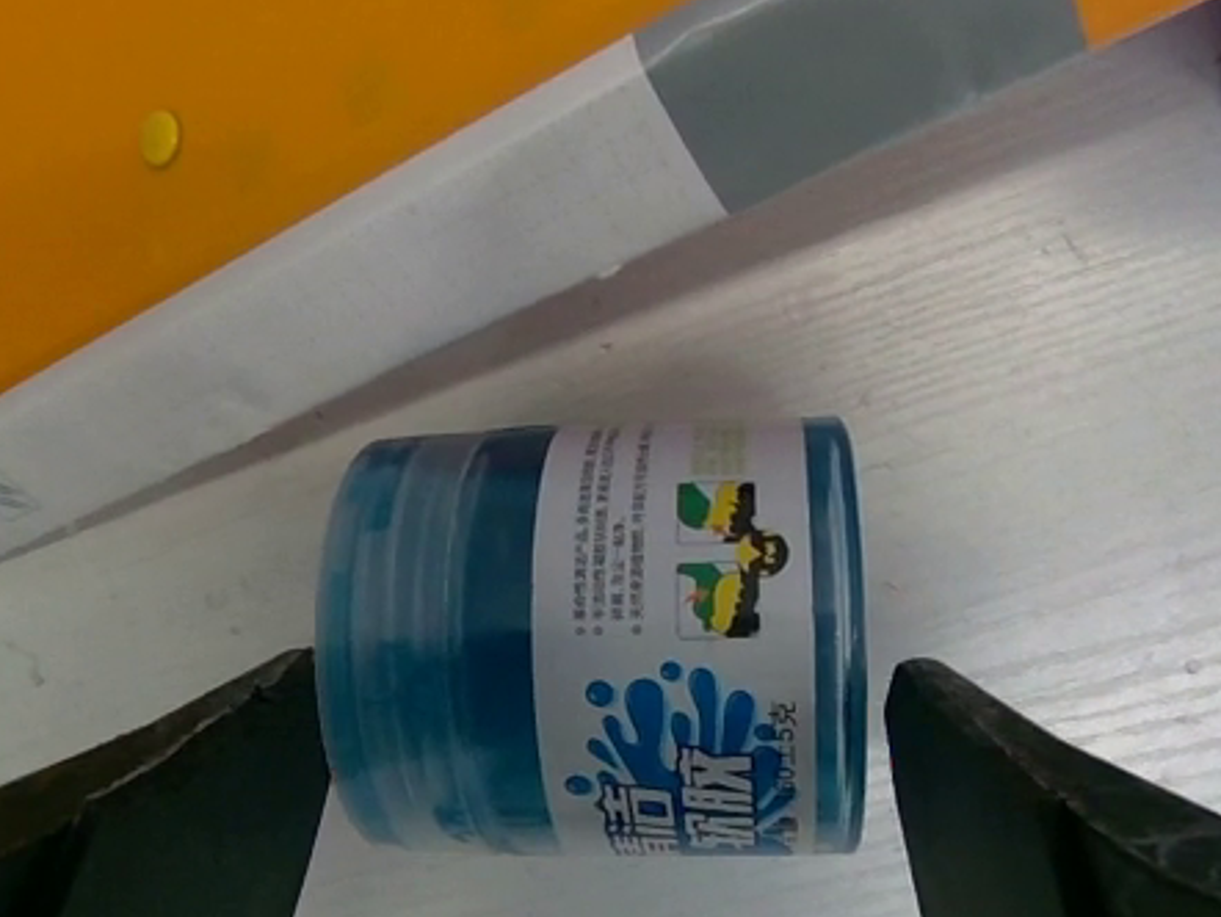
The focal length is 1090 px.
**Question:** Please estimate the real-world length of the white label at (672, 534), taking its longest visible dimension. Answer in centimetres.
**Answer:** 5.7 cm.

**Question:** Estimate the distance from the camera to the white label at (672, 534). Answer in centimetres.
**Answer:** 13.5 cm.

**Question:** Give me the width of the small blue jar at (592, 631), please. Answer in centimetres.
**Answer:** 6.9 cm.

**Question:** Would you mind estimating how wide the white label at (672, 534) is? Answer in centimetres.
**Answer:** 3.4 cm.

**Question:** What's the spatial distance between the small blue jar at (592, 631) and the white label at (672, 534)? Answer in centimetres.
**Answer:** 1.6 cm.

